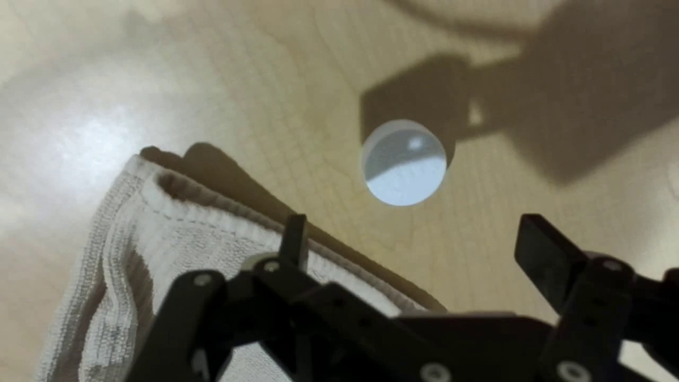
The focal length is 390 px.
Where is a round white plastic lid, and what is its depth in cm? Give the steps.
Position in the image: (404, 164)
Endpoints: (388, 121), (418, 202)
Apparent size = sqrt((418 - 388)^2 + (202 - 121)^2) = 86 px
Real size ≈ 4.6 cm
Distance from the camera = focal length * real size / apparent size = 390 * 4.6 / 86 = 20.9 cm
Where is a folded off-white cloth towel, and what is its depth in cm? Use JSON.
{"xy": [196, 244], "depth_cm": 20.3}
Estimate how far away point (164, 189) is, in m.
0.18
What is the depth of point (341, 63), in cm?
19.5
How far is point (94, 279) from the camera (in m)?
0.20
